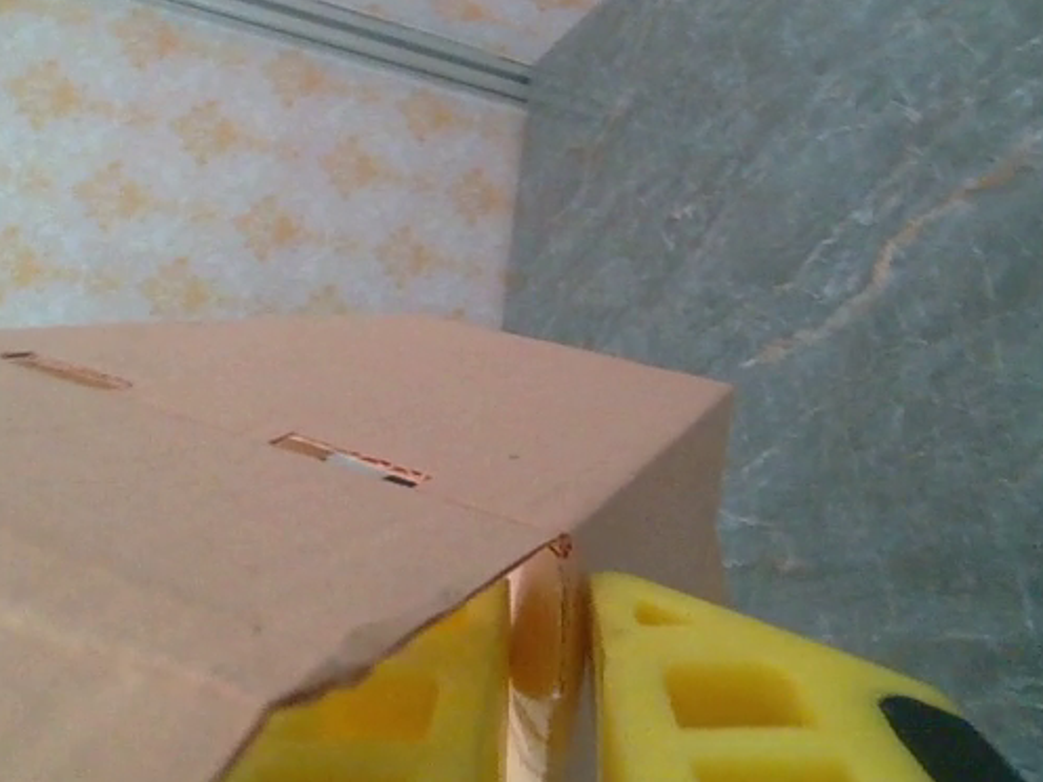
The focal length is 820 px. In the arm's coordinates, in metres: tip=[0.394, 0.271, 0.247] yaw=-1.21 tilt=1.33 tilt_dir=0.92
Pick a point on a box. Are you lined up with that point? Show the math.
Box: at (146, 537)
Going straight down, the gripper lands at: (548, 609)
Gap right in the picture ~ 0.013 m (measured in the arm's xy plane; from this camera angle, the point appears left of the landing spot)
Gap up in the picture ~ 0.001 m
Picture right, in the arm's axes = (cos(yaw), sin(yaw)) = (cos(-1.21), sin(-1.21)) = (0.353, -0.936)
Picture up, in the arm's axes = (-sin(yaw), cos(yaw)) = (0.936, 0.353)
Move = gap right * picture right + gap up * picture up = 0.013 * (0.353, -0.936) + 0.001 * (0.936, 0.353) = (0.006, -0.012) m
Goal = tip + move = (0.394, 0.271) + (0.006, -0.012) = (0.400, 0.259) m
Length of the move = sqrt(0.006**2 + (-0.012)**2) = 0.013 m
Lined up (within 0.02 m)? 0.013 < 0.02, so yes
